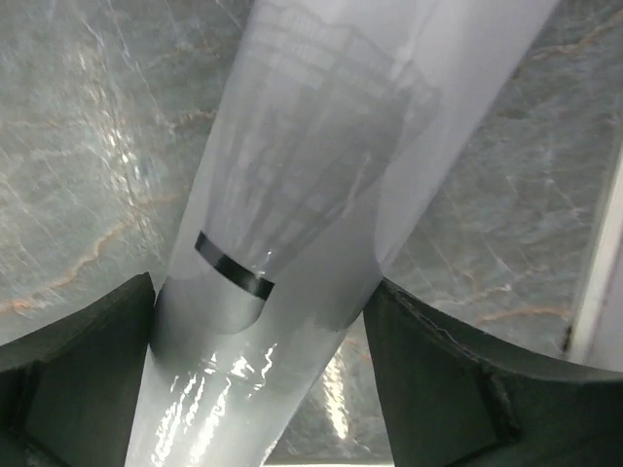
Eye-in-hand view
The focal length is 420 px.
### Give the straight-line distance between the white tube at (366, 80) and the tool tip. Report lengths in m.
Roughly 0.080 meters

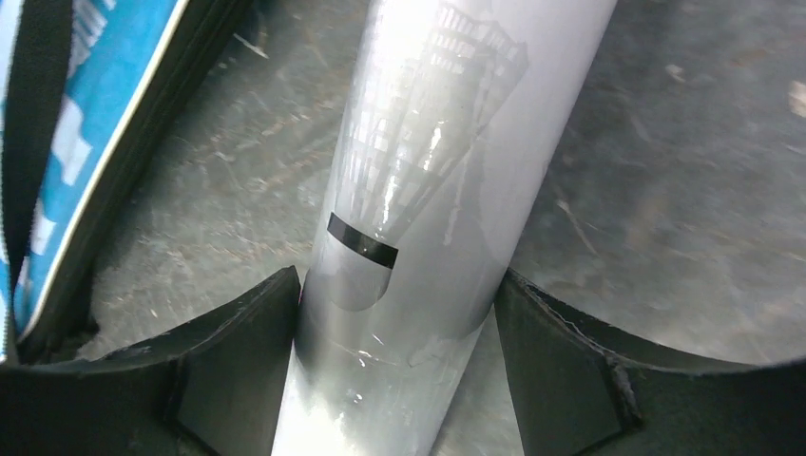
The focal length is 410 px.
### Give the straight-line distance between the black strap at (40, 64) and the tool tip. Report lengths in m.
Roughly 0.185 meters

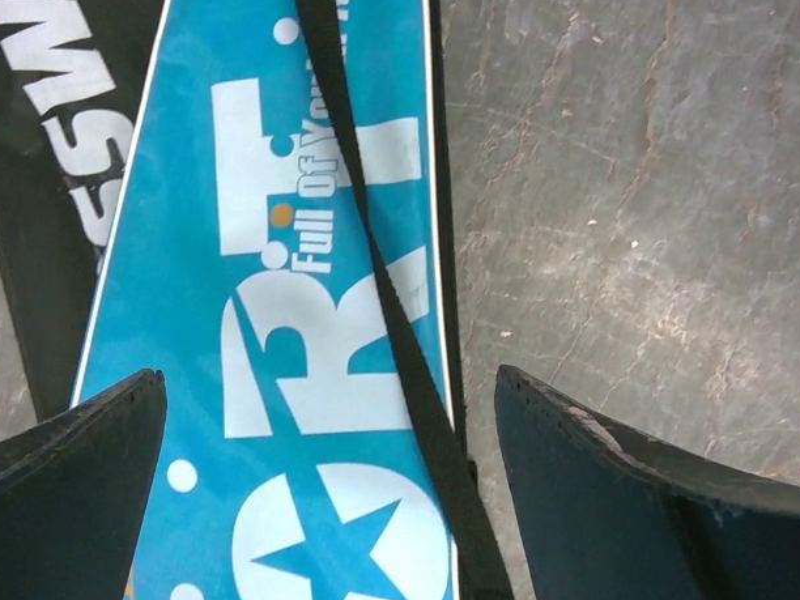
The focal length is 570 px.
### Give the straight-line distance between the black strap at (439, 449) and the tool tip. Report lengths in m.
Roughly 0.133 meters

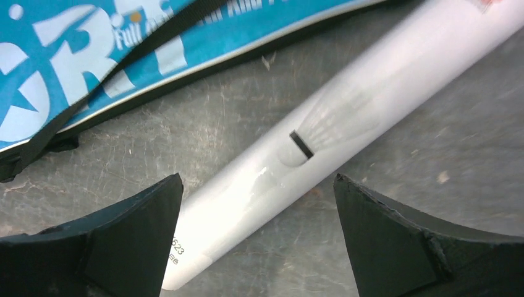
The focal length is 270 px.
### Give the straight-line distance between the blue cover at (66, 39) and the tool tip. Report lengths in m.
Roughly 0.268 meters

